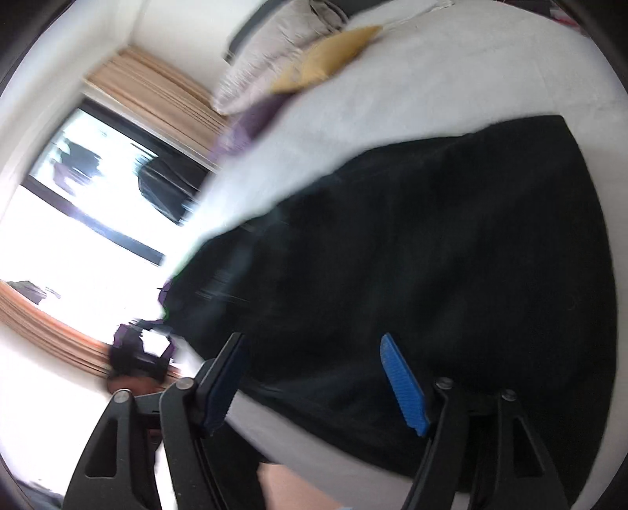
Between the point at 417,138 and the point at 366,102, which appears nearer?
the point at 417,138

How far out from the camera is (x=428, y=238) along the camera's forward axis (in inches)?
6.46

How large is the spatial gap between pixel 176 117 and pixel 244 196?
8.240 ft

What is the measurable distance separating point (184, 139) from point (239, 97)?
3.514ft

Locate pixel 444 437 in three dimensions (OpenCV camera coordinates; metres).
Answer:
(0.036, 0.046, 0.046)

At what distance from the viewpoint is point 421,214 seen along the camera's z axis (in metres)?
0.18

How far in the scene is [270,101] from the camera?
89.7cm

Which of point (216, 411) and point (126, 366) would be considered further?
point (126, 366)

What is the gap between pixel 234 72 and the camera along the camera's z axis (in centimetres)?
124.9

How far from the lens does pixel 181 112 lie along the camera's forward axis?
79.89 inches

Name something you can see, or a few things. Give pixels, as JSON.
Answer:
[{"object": "white bed", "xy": [451, 79]}]

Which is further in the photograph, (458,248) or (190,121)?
(190,121)

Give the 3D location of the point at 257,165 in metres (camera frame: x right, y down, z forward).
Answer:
(-0.160, -0.307, 0.647)

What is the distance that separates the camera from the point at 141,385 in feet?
0.81

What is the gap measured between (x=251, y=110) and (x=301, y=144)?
0.66m

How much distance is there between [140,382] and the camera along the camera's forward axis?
0.25 meters

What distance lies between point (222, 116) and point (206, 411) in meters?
3.19

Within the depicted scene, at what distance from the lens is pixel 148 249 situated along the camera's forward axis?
2124 millimetres
